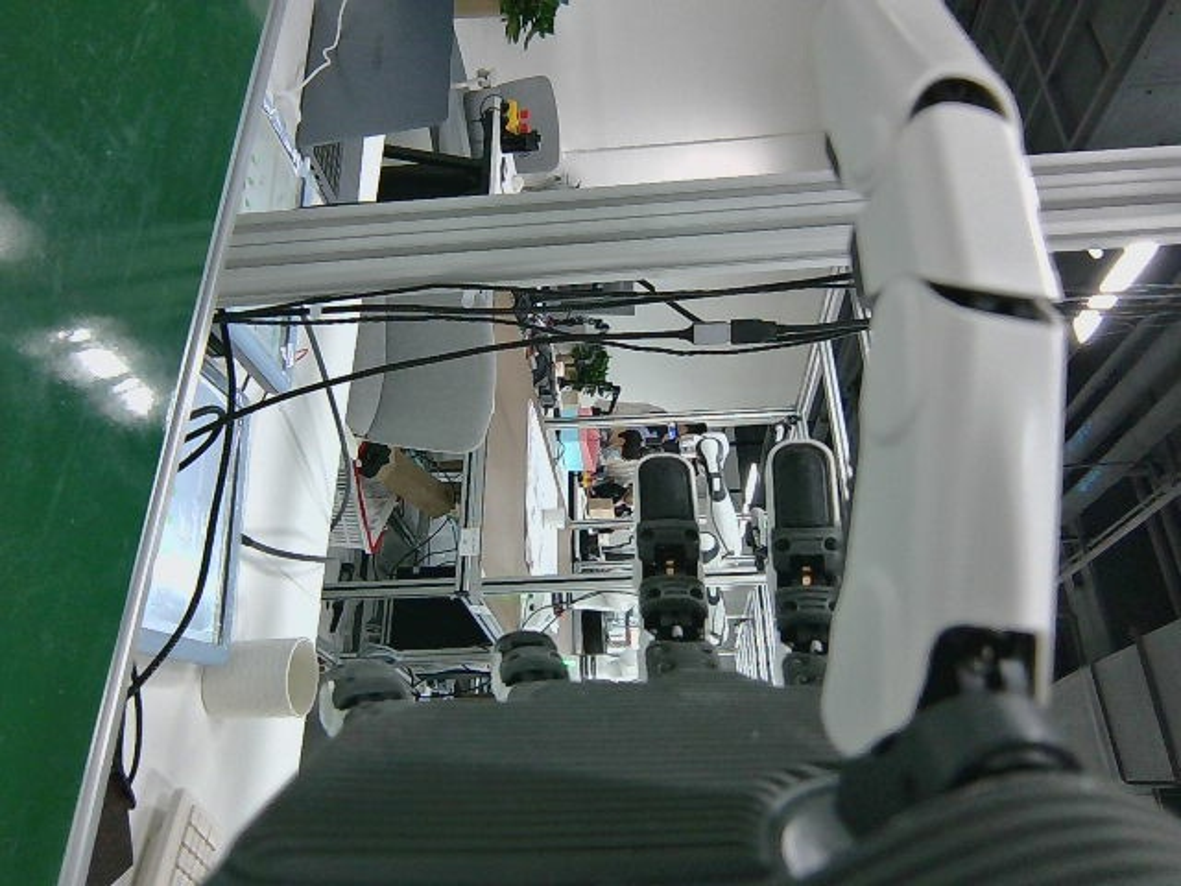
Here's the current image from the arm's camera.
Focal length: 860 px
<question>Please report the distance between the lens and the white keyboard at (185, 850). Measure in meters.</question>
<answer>0.818 m</answer>
